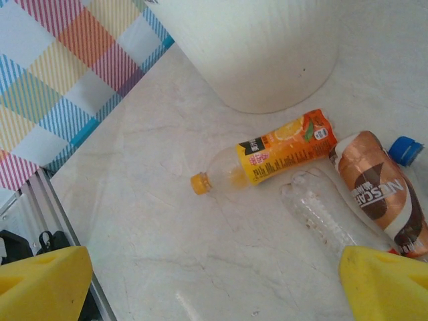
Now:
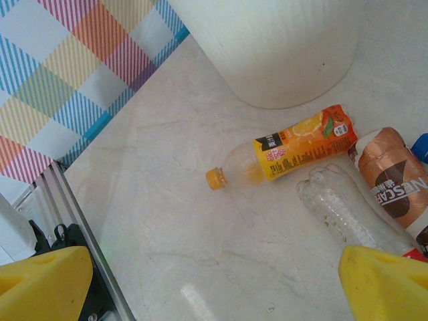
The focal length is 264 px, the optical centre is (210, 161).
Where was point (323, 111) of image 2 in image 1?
[304, 115]
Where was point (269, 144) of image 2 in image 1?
[252, 149]
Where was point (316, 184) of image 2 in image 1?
[298, 187]
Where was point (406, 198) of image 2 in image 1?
[384, 199]
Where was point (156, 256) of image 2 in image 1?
[141, 262]
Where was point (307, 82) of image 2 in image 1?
[290, 87]
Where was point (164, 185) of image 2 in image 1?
[151, 190]
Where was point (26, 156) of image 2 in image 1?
[11, 163]
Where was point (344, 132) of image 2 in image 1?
[324, 135]
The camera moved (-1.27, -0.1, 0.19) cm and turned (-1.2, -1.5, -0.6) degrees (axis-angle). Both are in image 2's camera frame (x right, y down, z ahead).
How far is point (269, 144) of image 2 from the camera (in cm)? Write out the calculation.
Same point in image 1: (252, 149)
Lens distortion: small
Corrected for the turn = (252, 149) rotated by (1.2, 1.5, 0.6) degrees = (259, 144)
Disparity in x = 259 - 269 = -10 px
Pixels from centre = 259 - 210 = 49 px
Depth = (focal length * move right - pixels from centre * move ahead) / disparity = (264 * (-1.27) - 49 * 0.19) / (-10) = (-335.28 - 9.31) / (-10) = -344.59 / (-10) = 34.5 cm
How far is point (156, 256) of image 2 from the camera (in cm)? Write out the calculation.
Same point in image 1: (141, 262)
Lens distortion: small
Corrected for the turn = (141, 262) rotated by (1.2, 1.5, 0.6) degrees = (148, 254)
Disparity in x = 148 - 156 = -8 px, too small to triangulate
Estimated depth: about 41.7 cm
